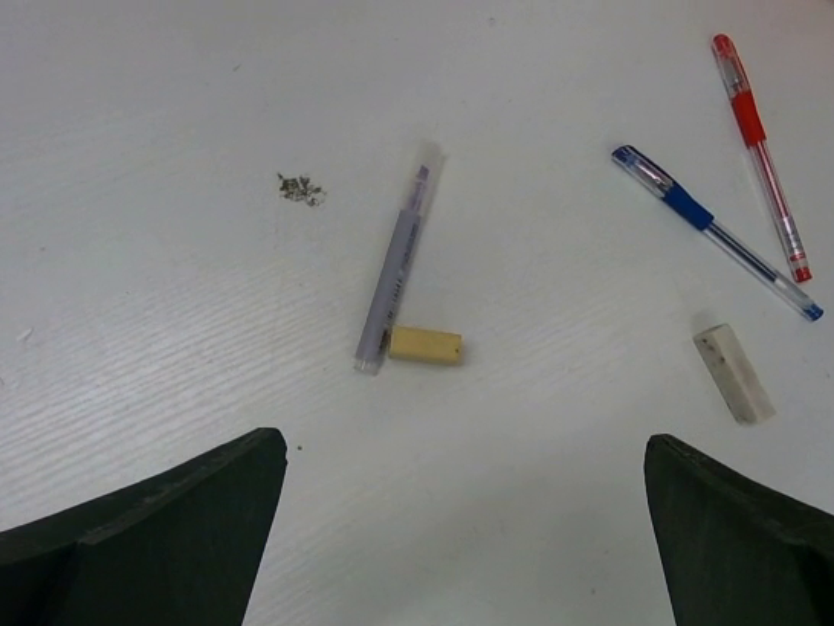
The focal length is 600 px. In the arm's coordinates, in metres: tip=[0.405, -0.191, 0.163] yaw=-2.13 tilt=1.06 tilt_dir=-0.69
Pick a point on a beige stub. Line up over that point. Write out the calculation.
Beige stub: at (718, 344)
Spot straight below the gripper: (404, 457)
Gap right in the picture ~ 0.157 m
Gap up in the picture ~ 0.059 m
Picture right, in the arm's axes = (cos(yaw), sin(yaw)) = (cos(-2.13), sin(-2.13)) = (-0.531, -0.848)
Picture up, in the arm's axes = (-sin(yaw), cos(yaw)) = (0.848, -0.531)
Move = gap right * picture right + gap up * picture up = 0.157 * (-0.531, -0.848) + 0.059 * (0.848, -0.531) = (-0.033, -0.164) m
Target = tip + move = (0.405, -0.191) + (-0.033, -0.164) = (0.372, -0.355) m
Distance to move = sqrt((-0.033)**2 + (-0.164)**2) = 0.167 m
Lined up to begin with (within 0.02 m)? 0.167 >= 0.02, so no
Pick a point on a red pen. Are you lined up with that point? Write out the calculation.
Red pen: at (730, 69)
Spot straight below the gripper: (404, 457)
Gap right in the picture ~ 0.176 m
Gap up in the picture ~ 0.221 m
Picture right, in the arm's axes = (cos(yaw), sin(yaw)) = (cos(-2.13), sin(-2.13)) = (-0.531, -0.848)
Picture up, in the arm's axes = (-sin(yaw), cos(yaw)) = (0.848, -0.531)
Move = gap right * picture right + gap up * picture up = 0.176 * (-0.531, -0.848) + 0.221 * (0.848, -0.531) = (0.094, -0.267) m
Target = tip + move = (0.405, -0.191) + (0.094, -0.267) = (0.499, -0.458) m
Distance to move = sqrt(0.094**2 + (-0.267)**2) = 0.283 m
Lined up (within 0.02 m)? 0.283 >= 0.02, so no
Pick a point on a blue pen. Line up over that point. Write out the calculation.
Blue pen: at (663, 187)
Spot straight below the gripper: (404, 457)
Gap right in the picture ~ 0.133 m
Gap up in the picture ~ 0.146 m
Picture right, in the arm's axes = (cos(yaw), sin(yaw)) = (cos(-2.13), sin(-2.13)) = (-0.531, -0.848)
Picture up, in the arm's axes = (-sin(yaw), cos(yaw)) = (0.848, -0.531)
Move = gap right * picture right + gap up * picture up = 0.133 * (-0.531, -0.848) + 0.146 * (0.848, -0.531) = (0.053, -0.190) m
Target = tip + move = (0.405, -0.191) + (0.053, -0.190) = (0.458, -0.381) m
Distance to move = sqrt(0.053**2 + (-0.190)**2) = 0.197 m
Lined up to begin with (within 0.02 m)? 0.197 >= 0.02, so no
